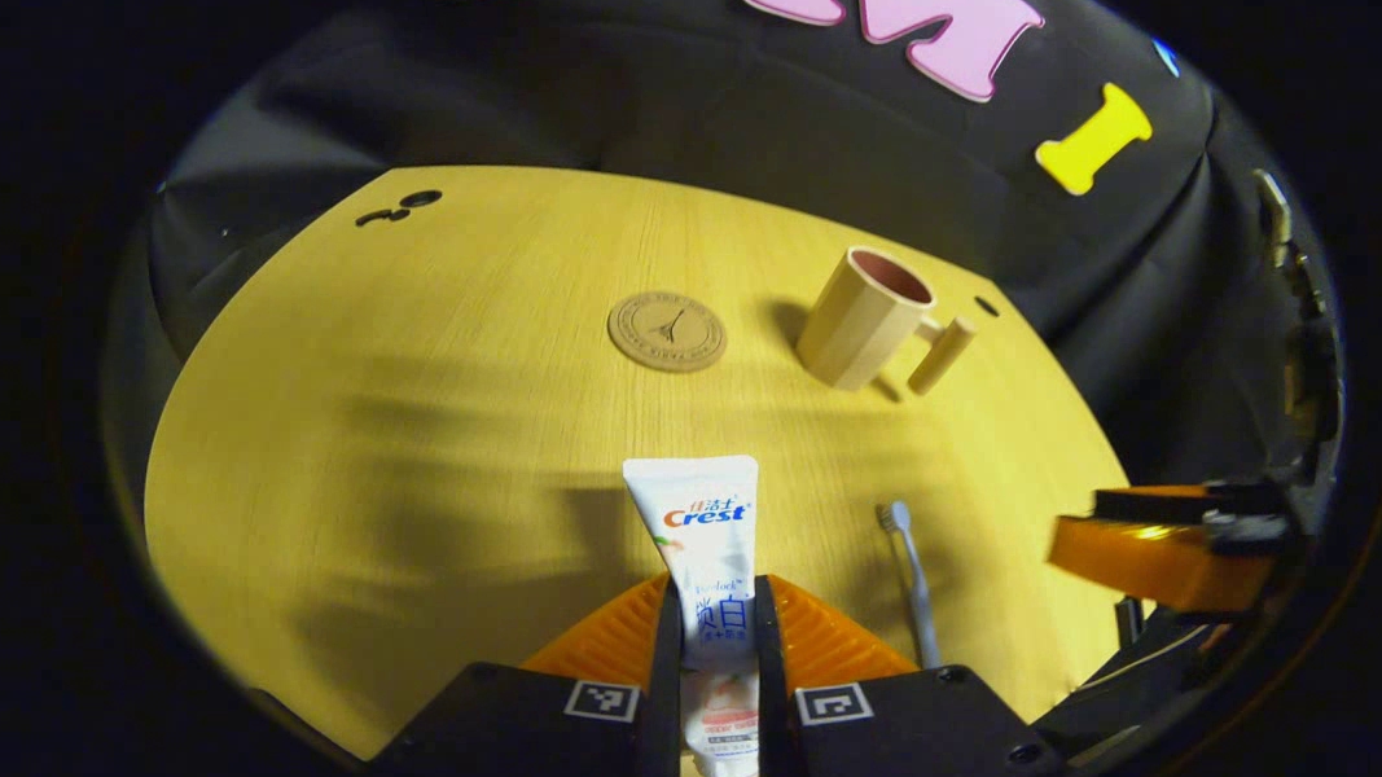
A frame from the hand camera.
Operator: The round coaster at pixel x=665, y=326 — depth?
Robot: Approximately 32.7 centimetres.
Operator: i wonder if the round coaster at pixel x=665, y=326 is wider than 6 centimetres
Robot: Yep.
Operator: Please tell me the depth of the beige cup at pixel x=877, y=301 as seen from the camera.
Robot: Approximately 26.6 centimetres.
